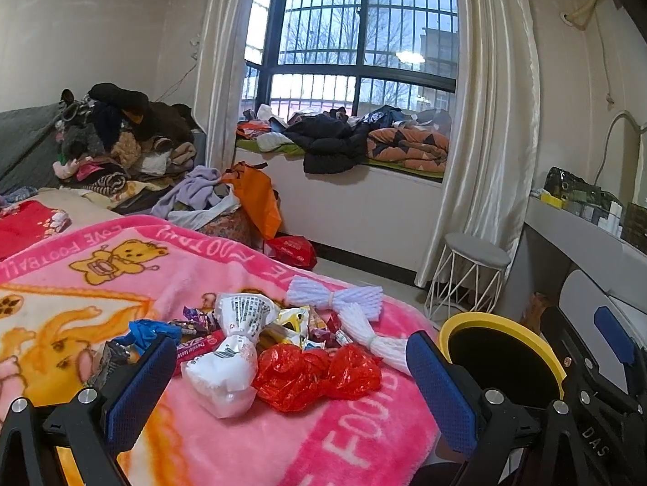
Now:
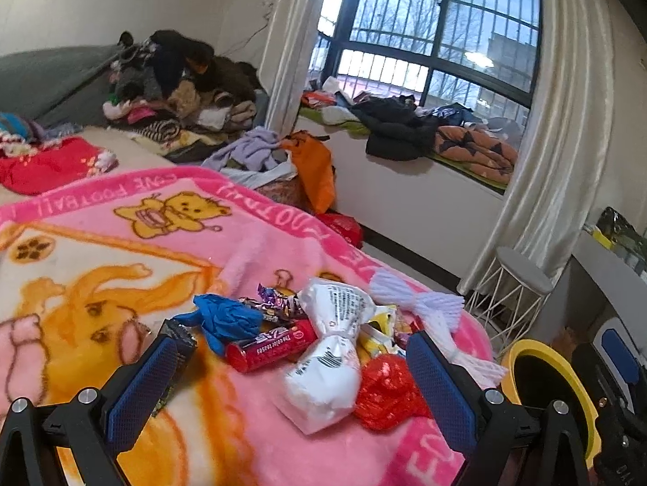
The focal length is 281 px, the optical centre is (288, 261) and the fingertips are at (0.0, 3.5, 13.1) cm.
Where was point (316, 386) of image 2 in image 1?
[209, 373]
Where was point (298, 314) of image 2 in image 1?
[216, 326]
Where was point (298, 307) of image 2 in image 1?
[216, 320]
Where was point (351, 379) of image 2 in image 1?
[240, 365]
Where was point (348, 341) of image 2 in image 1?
[245, 338]
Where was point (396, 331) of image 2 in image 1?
[310, 328]
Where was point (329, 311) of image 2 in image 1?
[230, 317]
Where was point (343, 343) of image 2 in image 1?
[240, 340]
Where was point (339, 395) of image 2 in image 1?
[230, 378]
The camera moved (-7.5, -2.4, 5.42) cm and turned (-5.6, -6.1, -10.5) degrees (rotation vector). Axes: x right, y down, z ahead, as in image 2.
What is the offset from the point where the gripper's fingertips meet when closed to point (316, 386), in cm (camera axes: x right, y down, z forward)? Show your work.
Match in image 1: (209, 373)
Lens distortion: too large to triangulate
Depth ~ 17.8 cm
Right of the camera ~ 2.0 cm
Down from the camera ~ 8.5 cm
From the fingertips = (right, down, depth) - fingertips = (2.0, 8.5, 17.8) - (0.0, 3.5, 13.1) = (2.0, 5.0, 4.7) cm
Between the fingers? no
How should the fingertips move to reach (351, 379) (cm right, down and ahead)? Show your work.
Match in image 1: (240, 365)
Lens distortion: too large to triangulate
Depth ~ 18.9 cm
Right of the camera ~ 4.6 cm
Down from the camera ~ 8.6 cm
From the fingertips = (right, down, depth) - fingertips = (4.6, 8.6, 18.9) - (0.0, 3.5, 13.1) = (4.6, 5.1, 5.8) cm
Between the fingers? no
